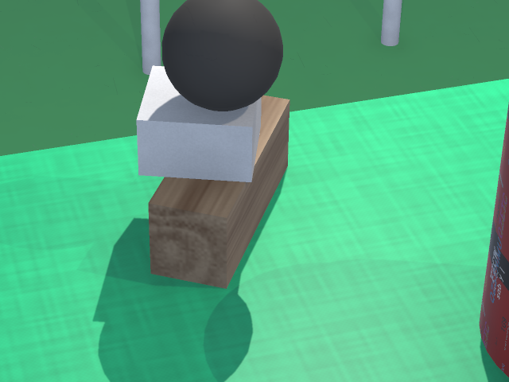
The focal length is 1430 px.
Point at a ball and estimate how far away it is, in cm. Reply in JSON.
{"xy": [222, 52], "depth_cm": 48.4}
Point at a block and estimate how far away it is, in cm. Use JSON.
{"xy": [194, 136], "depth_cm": 50.9}
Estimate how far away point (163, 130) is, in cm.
50.9
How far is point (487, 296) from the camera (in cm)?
47.8
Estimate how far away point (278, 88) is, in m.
2.13
